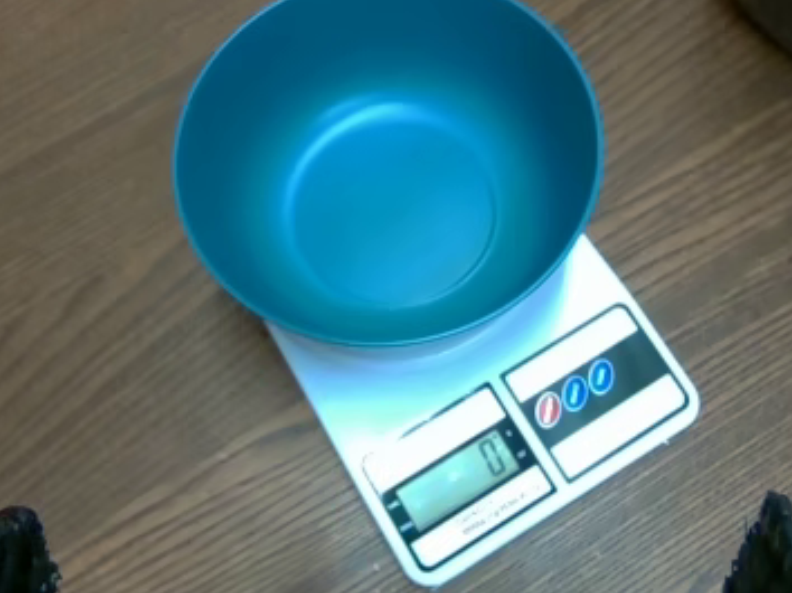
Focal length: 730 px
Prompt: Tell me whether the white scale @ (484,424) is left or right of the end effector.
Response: Right

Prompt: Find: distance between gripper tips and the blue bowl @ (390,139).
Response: 27.9 centimeters

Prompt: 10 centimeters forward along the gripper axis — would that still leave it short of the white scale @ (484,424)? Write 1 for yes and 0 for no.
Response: 1

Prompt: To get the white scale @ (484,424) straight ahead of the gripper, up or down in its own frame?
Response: Down

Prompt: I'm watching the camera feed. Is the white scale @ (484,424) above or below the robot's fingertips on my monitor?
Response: Above

